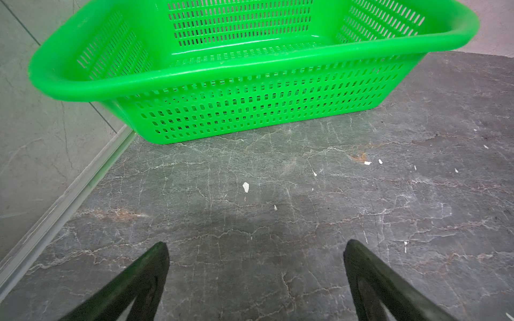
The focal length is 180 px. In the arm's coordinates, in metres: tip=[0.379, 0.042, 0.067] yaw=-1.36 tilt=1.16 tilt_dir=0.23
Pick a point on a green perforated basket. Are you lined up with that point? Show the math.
Green perforated basket: pixel (195, 68)
Going straight down, the gripper lands at: (257, 274)
Gap right in the picture ≈ -0.037 m
Gap up in the picture ≈ 0.094 m
Picture right, in the arm's axes = (cos(yaw), sin(yaw)) = (cos(-1.36), sin(-1.36)) = (0.209, -0.978)
Picture up, in the arm's axes = (-sin(yaw), cos(yaw)) = (0.978, 0.209)
Move = gap right · picture right + gap up · picture up = -0.037 · (0.209, -0.978) + 0.094 · (0.978, 0.209) = (0.084, 0.056) m
Goal = tip + move = (0.379, 0.042) + (0.084, 0.056) = (0.463, 0.098) m
Length of the move = √(0.084² + 0.056²) = 0.101 m
Lined up (within 0.02 m)? 0.101 ≥ 0.02, so no
